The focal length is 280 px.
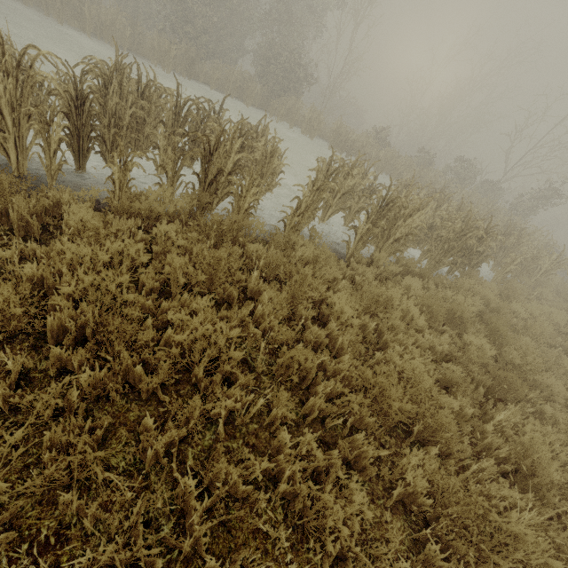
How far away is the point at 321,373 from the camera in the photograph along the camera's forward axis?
340 cm

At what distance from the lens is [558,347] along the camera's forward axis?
7551 millimetres

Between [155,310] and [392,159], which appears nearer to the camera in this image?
[155,310]

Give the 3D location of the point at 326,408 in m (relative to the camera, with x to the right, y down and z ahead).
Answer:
(0.48, 1.41, 3.21)

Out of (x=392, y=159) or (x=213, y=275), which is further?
(x=392, y=159)

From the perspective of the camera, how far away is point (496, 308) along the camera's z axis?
7.22 meters

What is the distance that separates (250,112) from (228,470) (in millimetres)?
21446

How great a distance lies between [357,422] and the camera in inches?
132

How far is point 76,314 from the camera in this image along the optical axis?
2891mm

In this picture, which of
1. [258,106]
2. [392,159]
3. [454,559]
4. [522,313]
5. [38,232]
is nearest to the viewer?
[454,559]

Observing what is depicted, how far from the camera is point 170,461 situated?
7.95 ft

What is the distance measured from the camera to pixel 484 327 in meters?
6.12

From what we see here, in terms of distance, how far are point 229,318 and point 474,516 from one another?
3089 millimetres

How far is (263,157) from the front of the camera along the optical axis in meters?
6.82

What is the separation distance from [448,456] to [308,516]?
7.03ft

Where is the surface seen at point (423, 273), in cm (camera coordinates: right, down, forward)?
(356, -26, 723)

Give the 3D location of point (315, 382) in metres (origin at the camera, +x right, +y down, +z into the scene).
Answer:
(0.39, 1.21, 3.47)

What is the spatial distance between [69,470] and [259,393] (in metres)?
1.75

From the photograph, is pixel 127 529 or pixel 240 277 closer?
pixel 127 529

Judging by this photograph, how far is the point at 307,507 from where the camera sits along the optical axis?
243cm

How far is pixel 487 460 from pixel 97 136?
323 inches

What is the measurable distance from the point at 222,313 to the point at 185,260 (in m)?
0.80

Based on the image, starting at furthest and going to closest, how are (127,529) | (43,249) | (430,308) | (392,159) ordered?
(392,159)
(430,308)
(43,249)
(127,529)
